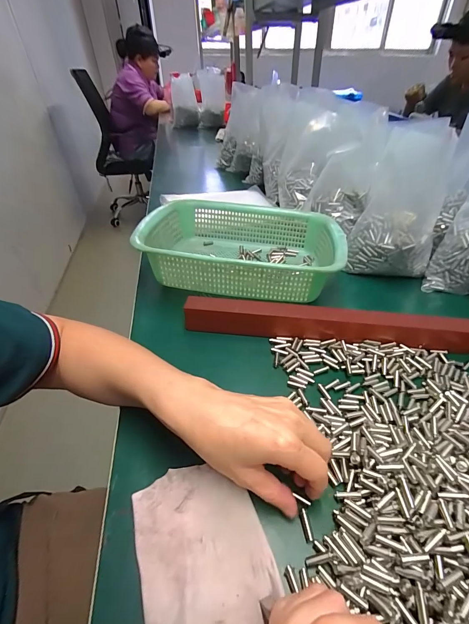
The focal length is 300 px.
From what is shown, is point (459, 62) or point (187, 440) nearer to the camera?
point (187, 440)

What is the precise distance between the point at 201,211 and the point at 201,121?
4.117 feet

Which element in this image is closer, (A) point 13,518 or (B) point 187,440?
(B) point 187,440

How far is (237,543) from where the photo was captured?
221mm

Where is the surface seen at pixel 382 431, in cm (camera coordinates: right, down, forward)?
(14.2, 11.5, 28.0)

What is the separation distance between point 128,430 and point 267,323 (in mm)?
195

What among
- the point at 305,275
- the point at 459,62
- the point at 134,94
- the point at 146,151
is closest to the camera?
the point at 305,275

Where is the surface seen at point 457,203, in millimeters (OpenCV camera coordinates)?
(373, -182, 482)

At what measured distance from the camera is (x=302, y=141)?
69.9 centimetres

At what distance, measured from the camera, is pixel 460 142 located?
0.480 m

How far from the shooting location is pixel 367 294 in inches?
20.57

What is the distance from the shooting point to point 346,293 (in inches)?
21.14

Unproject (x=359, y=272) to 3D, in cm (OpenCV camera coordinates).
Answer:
(21.7, -6.8, 51.0)

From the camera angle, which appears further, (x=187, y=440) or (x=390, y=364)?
(x=390, y=364)

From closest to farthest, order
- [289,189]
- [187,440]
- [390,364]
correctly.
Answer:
[187,440], [390,364], [289,189]

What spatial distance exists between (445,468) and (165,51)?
251.6 centimetres

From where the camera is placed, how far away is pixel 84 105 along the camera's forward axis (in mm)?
1918

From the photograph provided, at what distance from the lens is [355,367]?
346 mm

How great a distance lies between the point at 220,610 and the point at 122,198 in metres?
2.820

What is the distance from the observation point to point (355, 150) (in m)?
0.479

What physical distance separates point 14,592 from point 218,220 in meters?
0.563

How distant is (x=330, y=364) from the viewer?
1.158 ft

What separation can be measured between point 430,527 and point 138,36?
2.587 m
